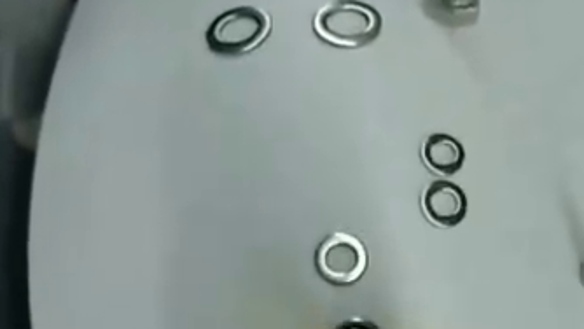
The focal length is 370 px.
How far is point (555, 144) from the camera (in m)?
0.15
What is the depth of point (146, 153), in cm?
15.4
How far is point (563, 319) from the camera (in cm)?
12.3
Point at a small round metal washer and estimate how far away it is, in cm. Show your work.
Pixel: (341, 6)
Endpoints: (313, 23), (380, 23)
Size in the image = 380 - 313 = 67 px
Actual size ≈ 3.5 cm
Distance = focal length * actual size / size in the image = 370 * 3.5 / 67 = 19.3 cm
